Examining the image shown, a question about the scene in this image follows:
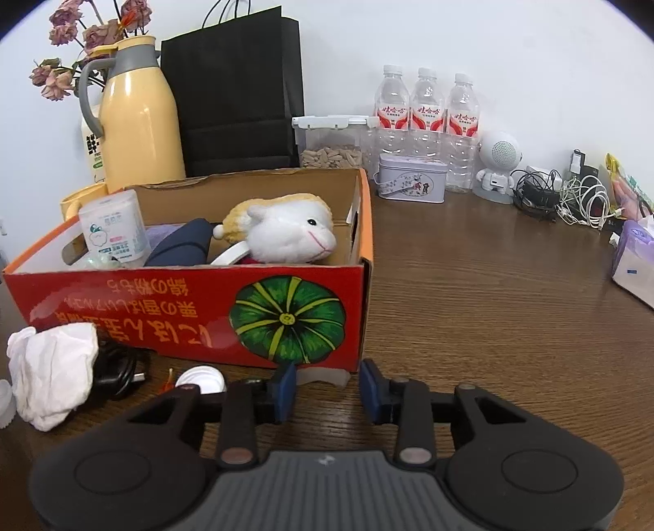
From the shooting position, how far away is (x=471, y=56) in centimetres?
38.2

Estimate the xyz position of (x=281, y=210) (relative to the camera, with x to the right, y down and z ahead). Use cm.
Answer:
(-3.3, -5.9, 20.5)

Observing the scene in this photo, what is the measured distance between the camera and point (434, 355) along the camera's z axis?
0.614 ft

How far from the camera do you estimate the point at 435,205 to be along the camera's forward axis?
432 millimetres

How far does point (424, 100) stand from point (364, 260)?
472 mm

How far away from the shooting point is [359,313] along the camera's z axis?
14.3 cm

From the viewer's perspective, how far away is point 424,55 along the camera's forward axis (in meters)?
0.404

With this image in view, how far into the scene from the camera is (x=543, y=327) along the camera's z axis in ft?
0.662

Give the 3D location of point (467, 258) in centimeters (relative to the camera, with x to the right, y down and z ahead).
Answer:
(14.7, -3.8, 29.4)

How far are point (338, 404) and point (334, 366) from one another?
0.022m

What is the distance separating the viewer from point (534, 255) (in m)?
0.307

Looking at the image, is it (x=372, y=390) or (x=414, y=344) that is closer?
(x=372, y=390)

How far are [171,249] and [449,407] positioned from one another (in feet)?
0.747

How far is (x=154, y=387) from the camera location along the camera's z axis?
0.163 metres

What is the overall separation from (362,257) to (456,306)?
138 millimetres

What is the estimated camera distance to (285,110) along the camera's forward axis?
15.98 inches

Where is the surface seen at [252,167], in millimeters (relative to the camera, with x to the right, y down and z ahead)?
(-126, -214, 469)

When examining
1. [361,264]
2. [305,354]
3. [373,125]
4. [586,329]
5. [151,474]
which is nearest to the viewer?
[151,474]

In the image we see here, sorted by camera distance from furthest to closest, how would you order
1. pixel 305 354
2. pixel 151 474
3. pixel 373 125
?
pixel 373 125 > pixel 305 354 > pixel 151 474

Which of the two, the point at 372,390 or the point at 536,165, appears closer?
the point at 372,390

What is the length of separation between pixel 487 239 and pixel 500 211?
145 millimetres

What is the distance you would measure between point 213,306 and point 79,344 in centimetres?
10.5

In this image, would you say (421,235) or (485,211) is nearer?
(421,235)
